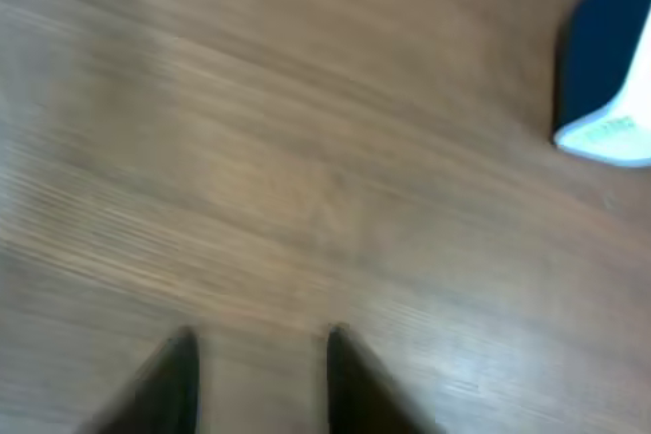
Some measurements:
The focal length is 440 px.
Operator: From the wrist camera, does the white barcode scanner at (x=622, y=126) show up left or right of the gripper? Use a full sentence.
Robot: Measured against the claw, the white barcode scanner at (x=622, y=126) lies right.
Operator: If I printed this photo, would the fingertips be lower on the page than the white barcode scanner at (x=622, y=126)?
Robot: Yes.
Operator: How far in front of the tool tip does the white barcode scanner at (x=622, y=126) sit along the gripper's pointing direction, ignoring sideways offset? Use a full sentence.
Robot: To be level with the white barcode scanner at (x=622, y=126), the gripper must still advance 19.5 centimetres.
